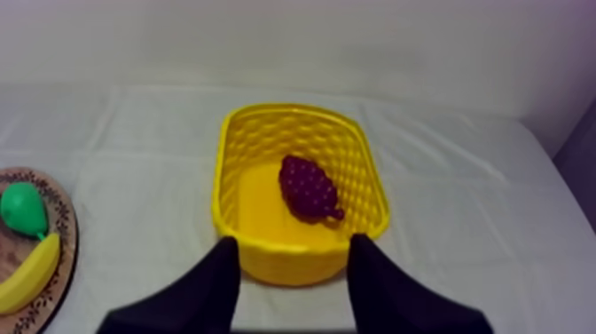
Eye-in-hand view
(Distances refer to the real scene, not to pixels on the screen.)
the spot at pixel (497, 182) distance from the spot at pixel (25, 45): 95 centimetres
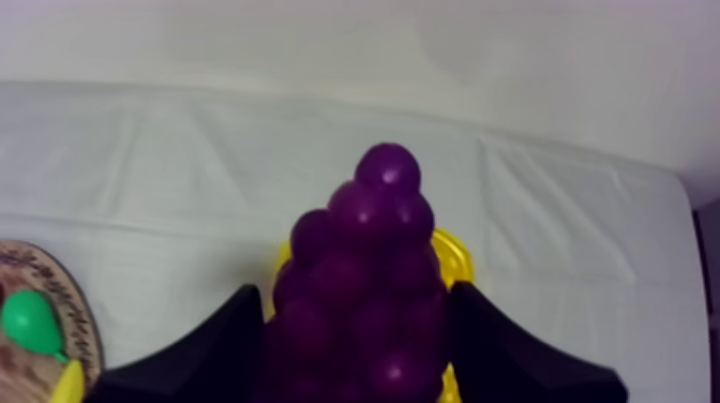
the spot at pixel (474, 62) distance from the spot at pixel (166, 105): 37 centimetres
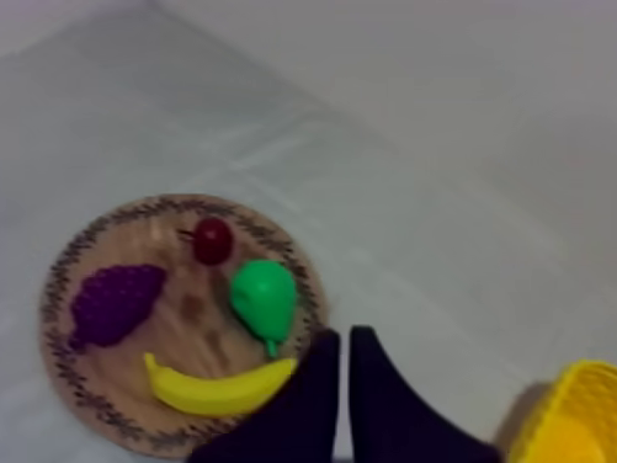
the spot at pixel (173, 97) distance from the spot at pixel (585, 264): 64 centimetres
